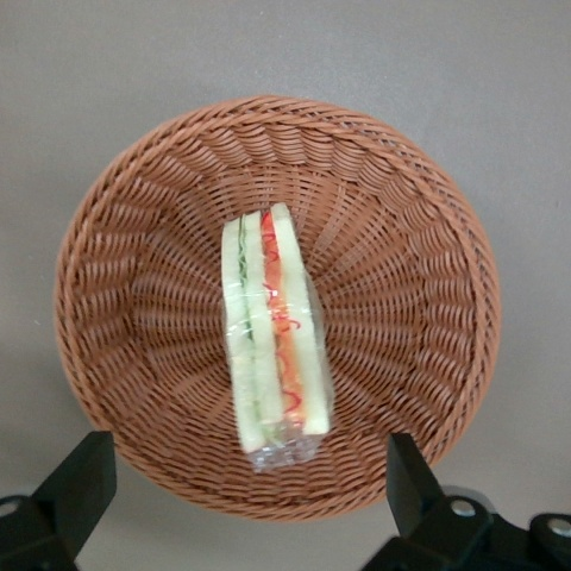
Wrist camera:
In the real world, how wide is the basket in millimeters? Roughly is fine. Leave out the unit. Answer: 288
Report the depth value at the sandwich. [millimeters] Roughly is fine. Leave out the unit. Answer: 255
